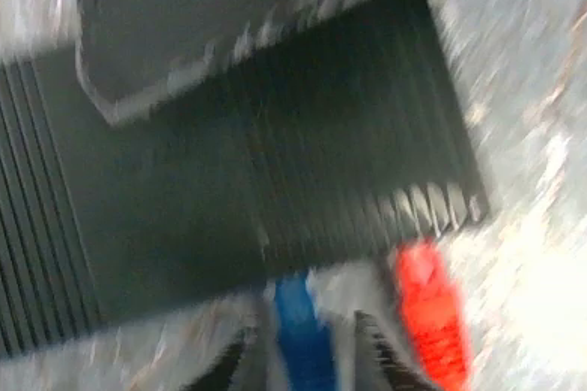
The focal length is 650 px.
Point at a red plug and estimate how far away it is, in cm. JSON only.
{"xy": [429, 292], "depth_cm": 15.9}
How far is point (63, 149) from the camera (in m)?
0.143
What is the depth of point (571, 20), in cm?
17.0
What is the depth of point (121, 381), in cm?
16.8
